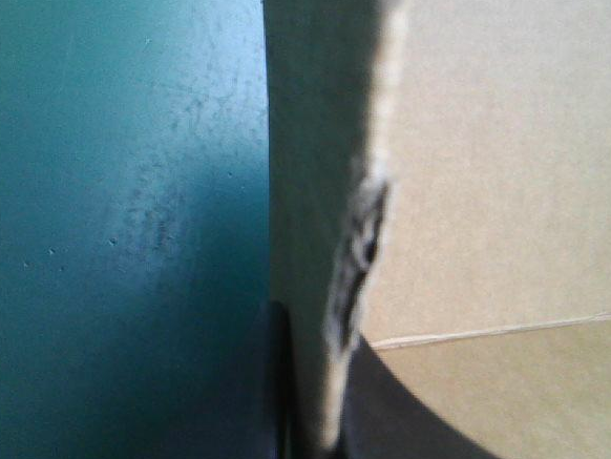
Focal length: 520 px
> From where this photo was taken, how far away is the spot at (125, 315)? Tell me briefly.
The estimated depth of the spot at (125, 315) from the camera is 11 in.
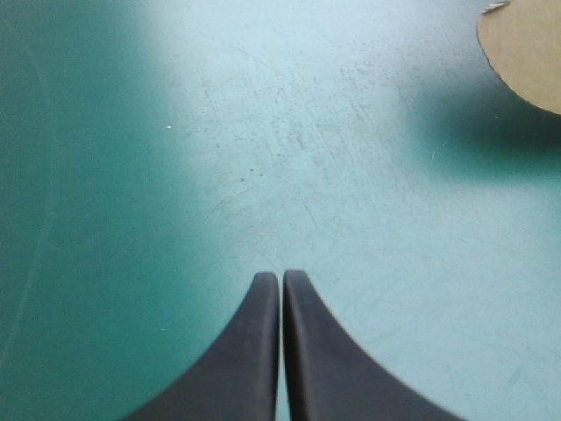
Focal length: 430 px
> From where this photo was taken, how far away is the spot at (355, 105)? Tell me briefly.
The estimated depth of the spot at (355, 105) from the camera is 17 in.
